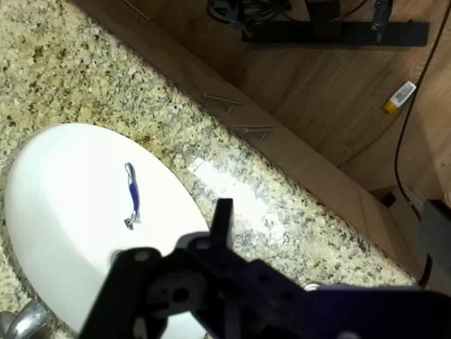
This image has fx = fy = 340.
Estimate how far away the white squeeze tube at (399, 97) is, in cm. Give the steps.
Physical size: about 13.1 cm
Edge pixels: (386, 111), (413, 84)
Size in the image = sqrt((413 - 386)^2 + (111 - 84)^2) = 38 px
Distance from the camera = focal length * physical size / size in the image = 340 * 13.1 / 38 = 117.2 cm
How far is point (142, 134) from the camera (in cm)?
48.8
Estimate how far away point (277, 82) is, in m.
1.35
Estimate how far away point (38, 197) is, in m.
0.58
